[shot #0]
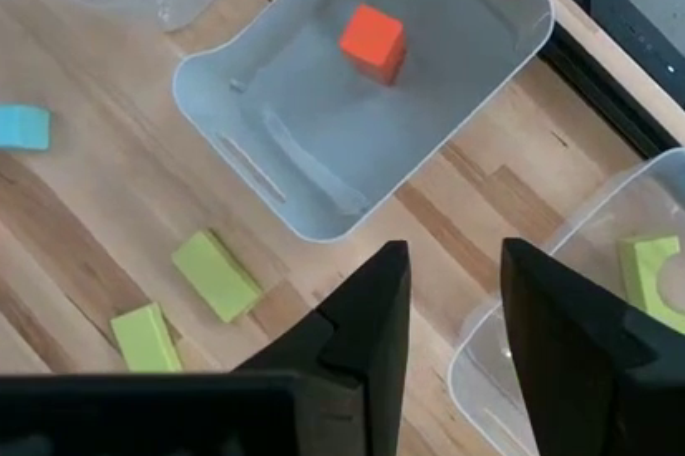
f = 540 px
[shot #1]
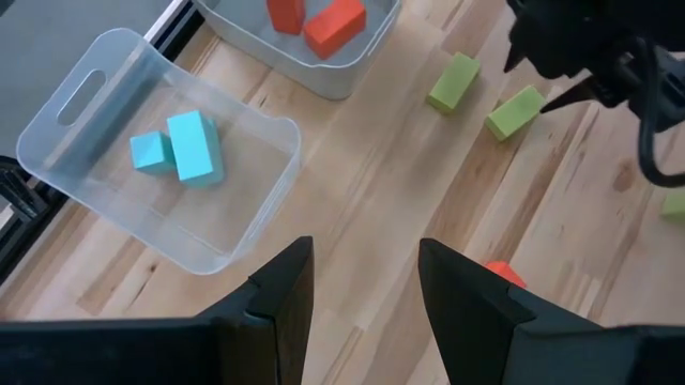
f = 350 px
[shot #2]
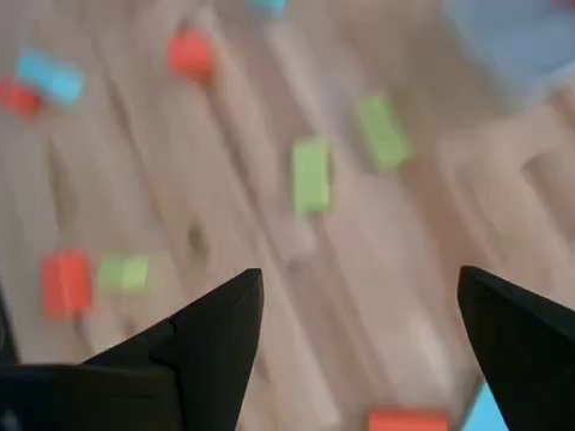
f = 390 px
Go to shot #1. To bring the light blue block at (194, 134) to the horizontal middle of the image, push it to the right.
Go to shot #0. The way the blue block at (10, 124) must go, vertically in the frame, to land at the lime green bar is down.
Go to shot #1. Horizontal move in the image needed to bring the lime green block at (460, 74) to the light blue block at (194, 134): left.
